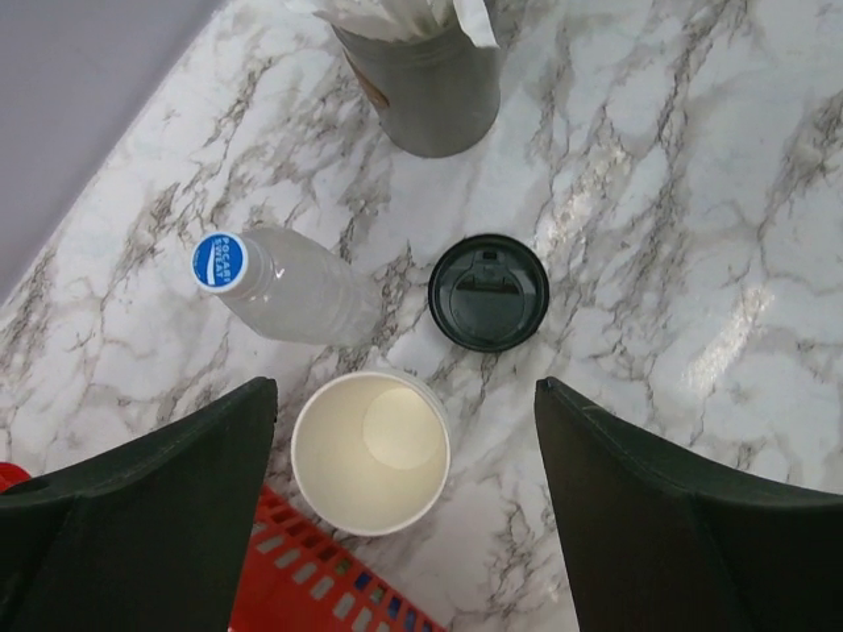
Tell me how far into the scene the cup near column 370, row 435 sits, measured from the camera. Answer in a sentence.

The estimated depth of the cup near column 370, row 435 from the camera is 0.423 meters.

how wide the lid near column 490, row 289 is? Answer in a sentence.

For the lid near column 490, row 289, the width is 0.091 meters.

